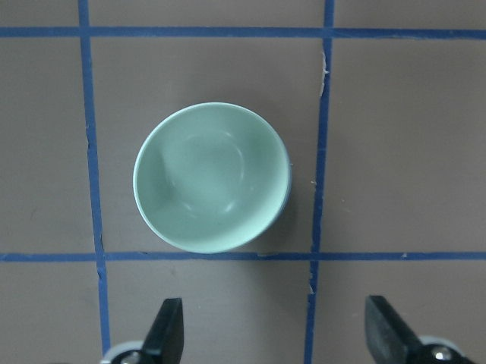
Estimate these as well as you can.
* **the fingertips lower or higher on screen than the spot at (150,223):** lower
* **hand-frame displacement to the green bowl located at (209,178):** 5.1 centimetres to the left, then 3.9 centimetres up, then 21.2 centimetres forward
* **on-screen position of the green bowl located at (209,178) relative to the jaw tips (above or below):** above
